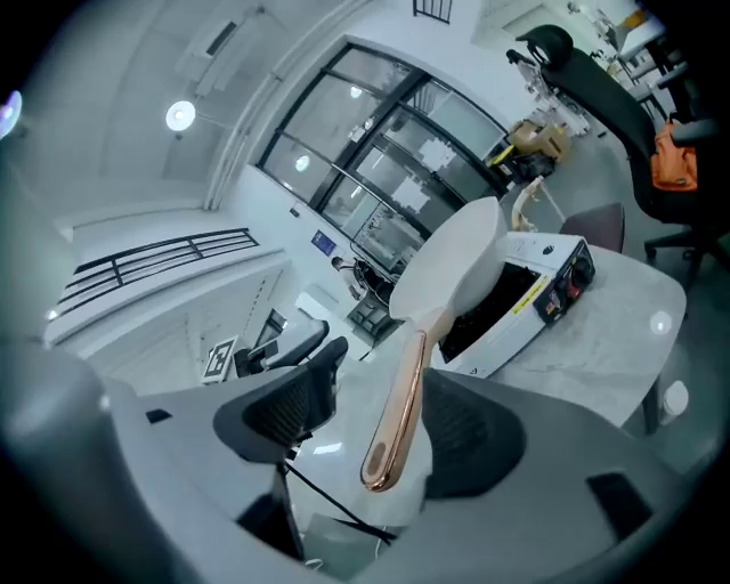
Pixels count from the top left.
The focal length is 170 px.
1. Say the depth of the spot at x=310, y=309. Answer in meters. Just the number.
3.022
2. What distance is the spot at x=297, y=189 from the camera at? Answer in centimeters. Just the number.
272.3
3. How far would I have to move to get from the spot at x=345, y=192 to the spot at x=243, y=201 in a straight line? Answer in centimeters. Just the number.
200.3
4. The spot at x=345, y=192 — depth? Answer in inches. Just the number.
101.6
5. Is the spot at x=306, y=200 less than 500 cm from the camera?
Yes
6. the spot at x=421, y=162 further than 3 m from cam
No
